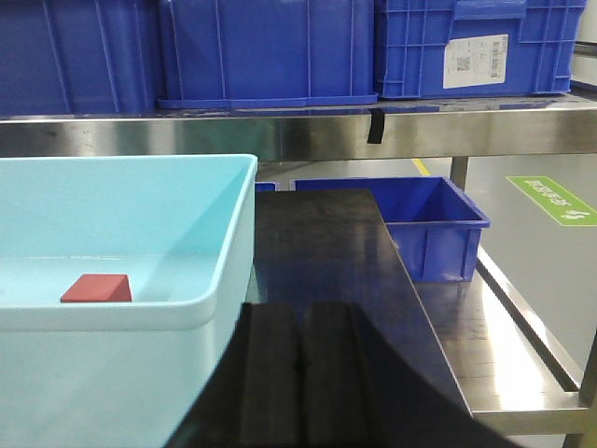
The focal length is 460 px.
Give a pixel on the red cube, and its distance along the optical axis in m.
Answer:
[96,288], 0.334 m

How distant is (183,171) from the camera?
0.422m

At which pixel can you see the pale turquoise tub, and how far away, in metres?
(131, 318), 0.210 metres

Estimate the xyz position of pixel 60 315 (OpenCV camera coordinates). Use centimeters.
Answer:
(-10.6, 4.7, 20.8)

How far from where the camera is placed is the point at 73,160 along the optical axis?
417 mm

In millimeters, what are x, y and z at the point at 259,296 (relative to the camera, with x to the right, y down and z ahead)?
(-33, 75, 397)

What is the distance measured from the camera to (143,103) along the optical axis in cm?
66.2

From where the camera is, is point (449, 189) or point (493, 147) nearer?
point (493, 147)

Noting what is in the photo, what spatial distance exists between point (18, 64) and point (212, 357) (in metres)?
0.567

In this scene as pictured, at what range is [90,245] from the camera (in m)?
0.448

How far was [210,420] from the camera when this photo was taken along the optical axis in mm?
76

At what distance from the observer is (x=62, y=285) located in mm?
404

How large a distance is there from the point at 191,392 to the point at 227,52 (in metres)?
0.592

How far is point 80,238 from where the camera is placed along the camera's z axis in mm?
445

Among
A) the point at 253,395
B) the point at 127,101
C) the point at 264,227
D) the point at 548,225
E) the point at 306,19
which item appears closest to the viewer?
the point at 253,395

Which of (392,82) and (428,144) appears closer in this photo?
(428,144)

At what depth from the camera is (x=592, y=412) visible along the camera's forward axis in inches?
29.43

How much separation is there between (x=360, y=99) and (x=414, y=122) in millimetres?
177

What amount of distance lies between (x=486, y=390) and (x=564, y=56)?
611 mm
